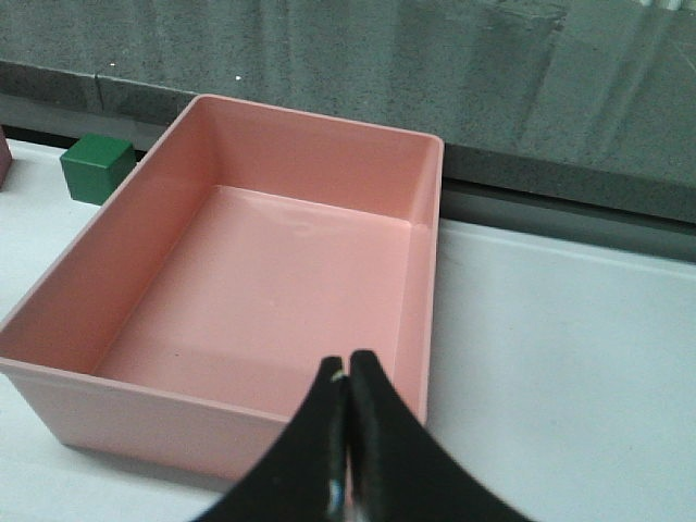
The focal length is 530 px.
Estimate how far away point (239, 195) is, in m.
0.57
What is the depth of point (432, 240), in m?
0.41
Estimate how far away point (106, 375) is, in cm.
39.2
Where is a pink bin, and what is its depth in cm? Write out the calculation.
Position in the image: (61, 287)
Opposite edges: (57, 261), (430, 328)
Apparent size = sqrt((430 - 57)^2 + (328 - 261)^2) = 379 px
True size ≈ 24.0 cm
Depth = focal length * true size / apparent size = 530 * 24.0 / 379 = 33.6 cm
